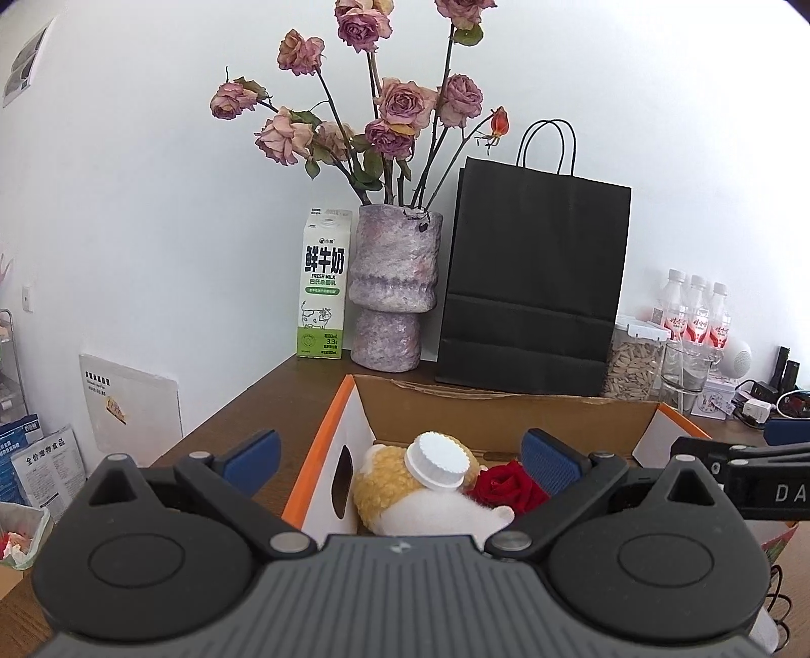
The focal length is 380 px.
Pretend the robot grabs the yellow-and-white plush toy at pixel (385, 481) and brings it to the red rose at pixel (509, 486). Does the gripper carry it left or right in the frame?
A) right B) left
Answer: A
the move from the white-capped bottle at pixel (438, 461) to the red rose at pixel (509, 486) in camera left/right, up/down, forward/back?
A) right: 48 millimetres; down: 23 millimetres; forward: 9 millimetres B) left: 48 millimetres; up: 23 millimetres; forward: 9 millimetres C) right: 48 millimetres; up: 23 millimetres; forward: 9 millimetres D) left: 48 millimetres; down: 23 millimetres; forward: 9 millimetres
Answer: A
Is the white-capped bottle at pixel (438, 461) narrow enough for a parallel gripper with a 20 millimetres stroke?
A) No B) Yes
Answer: A
